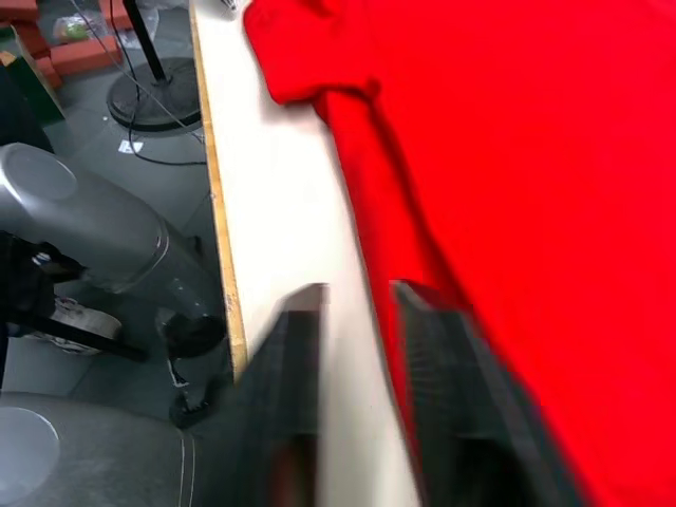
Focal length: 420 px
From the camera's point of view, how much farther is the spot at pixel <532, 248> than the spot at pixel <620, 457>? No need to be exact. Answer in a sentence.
Relative to the spot at pixel <620, 457>, the spot at pixel <532, 248> is further back by 0.04 m.

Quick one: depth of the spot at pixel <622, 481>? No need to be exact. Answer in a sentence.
The spot at pixel <622, 481> has a depth from the camera of 0.12 m.

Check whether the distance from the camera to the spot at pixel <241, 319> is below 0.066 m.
No.

